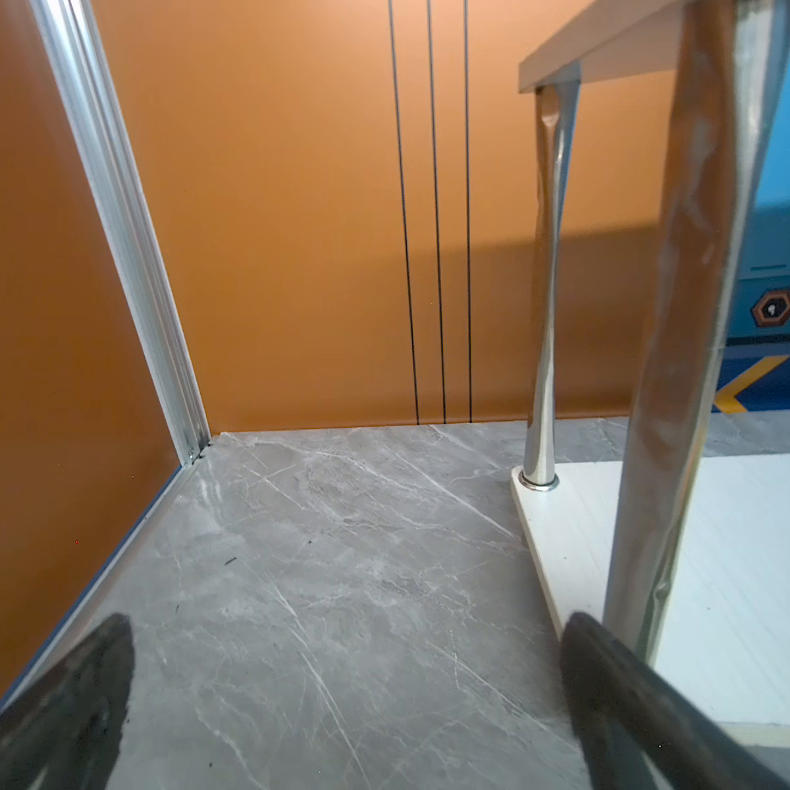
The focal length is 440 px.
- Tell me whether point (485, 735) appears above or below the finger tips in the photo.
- below
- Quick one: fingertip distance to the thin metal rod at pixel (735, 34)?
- 17.4 cm
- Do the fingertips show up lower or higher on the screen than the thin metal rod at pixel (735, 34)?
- lower
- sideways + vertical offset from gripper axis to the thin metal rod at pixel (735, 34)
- right 10.5 cm and up 11.3 cm
